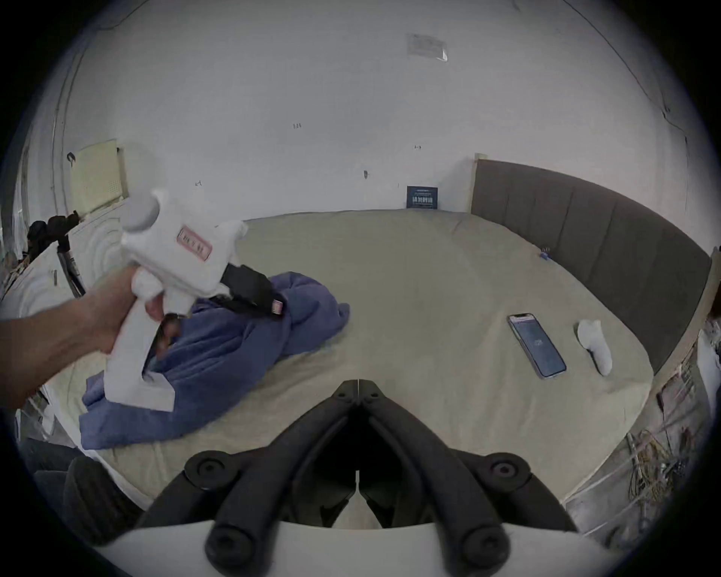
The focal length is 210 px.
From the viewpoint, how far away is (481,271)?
0.48 meters

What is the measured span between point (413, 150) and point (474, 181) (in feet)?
1.21

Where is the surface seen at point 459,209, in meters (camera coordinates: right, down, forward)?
(0.578, -0.464, 1.112)

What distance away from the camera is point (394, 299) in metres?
0.41

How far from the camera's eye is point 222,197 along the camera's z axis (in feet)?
3.21

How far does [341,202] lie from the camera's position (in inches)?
42.08

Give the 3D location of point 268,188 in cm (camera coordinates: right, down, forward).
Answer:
(-49.2, -53.8, 98.8)

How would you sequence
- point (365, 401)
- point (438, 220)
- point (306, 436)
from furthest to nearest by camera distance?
point (438, 220)
point (365, 401)
point (306, 436)

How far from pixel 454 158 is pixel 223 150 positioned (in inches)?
49.31

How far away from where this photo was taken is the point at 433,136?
2.910 ft

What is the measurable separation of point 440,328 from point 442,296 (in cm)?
9.2

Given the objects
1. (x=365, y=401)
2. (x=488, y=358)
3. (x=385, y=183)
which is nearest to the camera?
(x=365, y=401)

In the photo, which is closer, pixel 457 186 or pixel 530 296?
pixel 530 296

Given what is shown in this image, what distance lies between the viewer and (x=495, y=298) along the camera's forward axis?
15.43 inches

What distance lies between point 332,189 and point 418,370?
1005 millimetres

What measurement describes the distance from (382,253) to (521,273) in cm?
38.1

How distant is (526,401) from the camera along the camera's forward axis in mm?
211

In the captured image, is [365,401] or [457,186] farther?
[457,186]

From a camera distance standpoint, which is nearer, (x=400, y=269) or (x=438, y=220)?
(x=400, y=269)

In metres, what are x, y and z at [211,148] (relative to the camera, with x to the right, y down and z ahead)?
(-0.815, -0.772, 0.812)

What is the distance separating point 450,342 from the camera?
0.31 metres

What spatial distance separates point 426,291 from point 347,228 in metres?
0.45

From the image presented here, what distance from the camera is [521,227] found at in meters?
0.63
